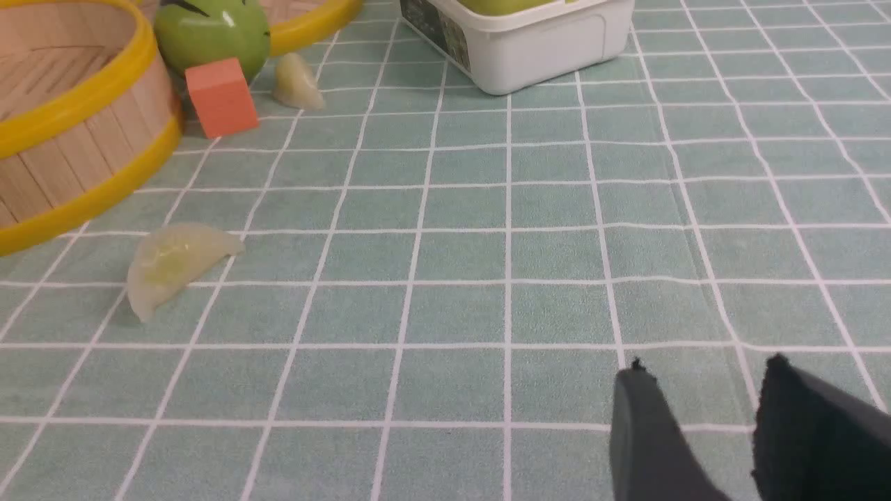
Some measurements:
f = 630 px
The estimated depth of the steamer at 90,161 from the camera is 355 millimetres.
The green dumpling at 173,261 has a width of 31 millimetres.
From the lens, the green dumpling at 173,261 is about 309 millimetres away.
